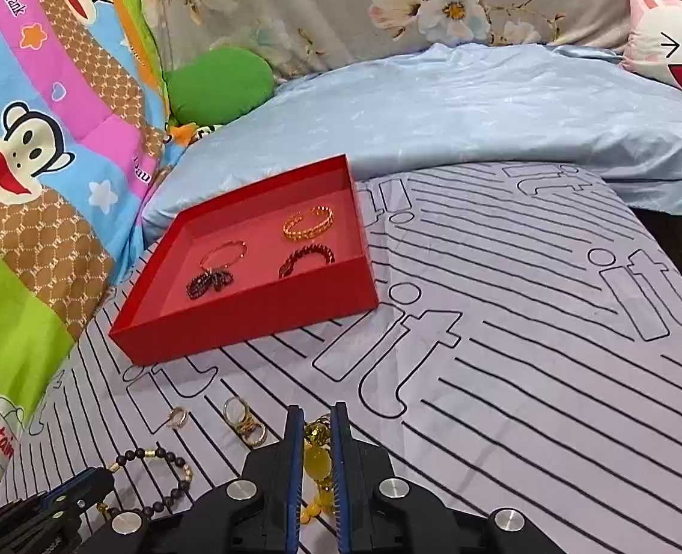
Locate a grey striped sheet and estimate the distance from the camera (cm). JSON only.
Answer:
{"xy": [526, 390], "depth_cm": 19.6}

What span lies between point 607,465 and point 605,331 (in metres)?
0.10

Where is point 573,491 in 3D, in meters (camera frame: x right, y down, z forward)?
(0.123, 0.104, 0.140)

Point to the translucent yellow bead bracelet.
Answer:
(314,456)

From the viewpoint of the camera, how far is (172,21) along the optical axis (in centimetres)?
91.0

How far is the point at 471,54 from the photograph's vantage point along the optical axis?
2.973ft

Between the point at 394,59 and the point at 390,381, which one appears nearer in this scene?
the point at 390,381

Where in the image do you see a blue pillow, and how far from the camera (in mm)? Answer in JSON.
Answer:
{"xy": [496, 108], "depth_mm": 514}

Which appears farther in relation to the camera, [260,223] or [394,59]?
[394,59]

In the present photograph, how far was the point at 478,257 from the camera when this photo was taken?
0.991 feet

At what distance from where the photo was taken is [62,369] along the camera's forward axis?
1.186 ft

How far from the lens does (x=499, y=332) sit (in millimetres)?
236

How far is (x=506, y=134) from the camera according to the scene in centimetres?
43.3

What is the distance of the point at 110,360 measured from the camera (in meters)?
0.34

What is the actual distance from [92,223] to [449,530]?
0.60 metres

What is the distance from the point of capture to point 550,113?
46.8 centimetres

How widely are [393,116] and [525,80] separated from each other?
34.2 centimetres

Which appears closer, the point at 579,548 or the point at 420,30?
the point at 579,548

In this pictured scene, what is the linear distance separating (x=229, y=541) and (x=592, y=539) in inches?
6.95

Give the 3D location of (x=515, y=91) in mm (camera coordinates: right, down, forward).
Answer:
(327, -357, 584)
